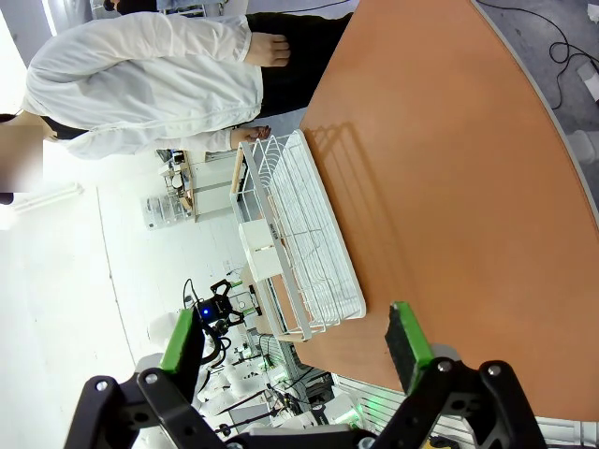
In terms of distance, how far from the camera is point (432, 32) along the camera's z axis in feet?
1.074

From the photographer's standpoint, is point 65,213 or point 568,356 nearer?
point 568,356

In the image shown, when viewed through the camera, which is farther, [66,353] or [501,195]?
[66,353]

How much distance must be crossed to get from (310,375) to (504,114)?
7.328 ft

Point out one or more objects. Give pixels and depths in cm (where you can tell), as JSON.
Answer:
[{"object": "rack", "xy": [299, 235]}, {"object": "table", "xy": [449, 187], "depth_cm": 38.3}]

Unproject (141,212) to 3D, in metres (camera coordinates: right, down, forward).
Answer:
(-2.463, -0.286, 4.881)

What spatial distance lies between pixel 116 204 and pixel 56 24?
2912 mm

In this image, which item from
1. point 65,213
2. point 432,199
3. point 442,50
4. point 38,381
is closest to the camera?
point 442,50

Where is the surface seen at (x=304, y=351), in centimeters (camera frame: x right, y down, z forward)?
(1.7, 45.7, 123.6)

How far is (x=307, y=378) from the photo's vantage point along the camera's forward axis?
7.194 feet

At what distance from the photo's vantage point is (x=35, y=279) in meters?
3.813

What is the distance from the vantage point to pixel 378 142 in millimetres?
500

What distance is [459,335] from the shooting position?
1.374 ft

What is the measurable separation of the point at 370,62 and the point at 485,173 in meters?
0.251

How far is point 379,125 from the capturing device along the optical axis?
0.487 meters

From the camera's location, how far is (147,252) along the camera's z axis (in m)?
4.731

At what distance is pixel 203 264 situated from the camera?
5.070m

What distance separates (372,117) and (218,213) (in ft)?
17.006
